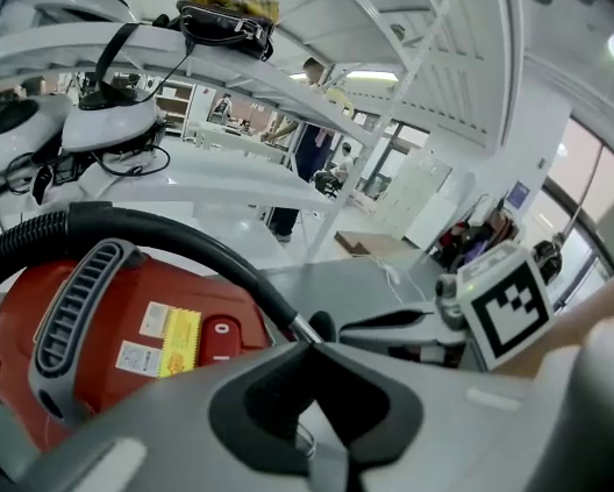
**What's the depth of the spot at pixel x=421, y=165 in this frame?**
about 291.0 centimetres

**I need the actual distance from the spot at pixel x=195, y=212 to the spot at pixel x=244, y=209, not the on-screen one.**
about 44.1 centimetres

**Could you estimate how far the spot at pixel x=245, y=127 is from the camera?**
about 131.5 centimetres

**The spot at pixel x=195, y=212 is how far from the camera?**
about 109.4 centimetres

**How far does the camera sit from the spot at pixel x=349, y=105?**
about 74.2 centimetres

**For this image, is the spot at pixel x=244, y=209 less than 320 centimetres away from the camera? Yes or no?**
yes

